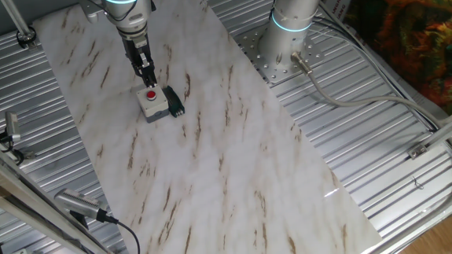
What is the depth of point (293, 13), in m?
1.033
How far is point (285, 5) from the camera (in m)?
1.027
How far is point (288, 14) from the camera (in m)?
1.042
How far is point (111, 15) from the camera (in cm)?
73.4
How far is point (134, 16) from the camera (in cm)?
73.3
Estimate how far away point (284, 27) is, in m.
1.089
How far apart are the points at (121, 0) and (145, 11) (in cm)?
6.8
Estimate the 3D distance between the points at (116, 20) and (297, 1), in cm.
51.9
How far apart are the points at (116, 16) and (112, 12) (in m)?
0.013
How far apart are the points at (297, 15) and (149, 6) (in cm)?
47.3
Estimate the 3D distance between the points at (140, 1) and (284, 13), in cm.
49.9
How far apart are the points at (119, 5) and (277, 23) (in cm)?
56.0
